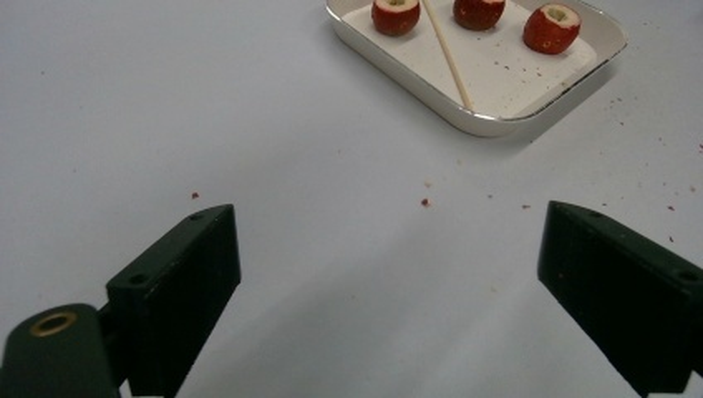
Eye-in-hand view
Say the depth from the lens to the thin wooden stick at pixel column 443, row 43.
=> ~22.6cm
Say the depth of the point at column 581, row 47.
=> ~23.8cm
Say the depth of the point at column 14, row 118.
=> ~17.3cm
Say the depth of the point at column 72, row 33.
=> ~21.2cm
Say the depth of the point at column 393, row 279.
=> ~14.1cm
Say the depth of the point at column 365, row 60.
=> ~21.8cm
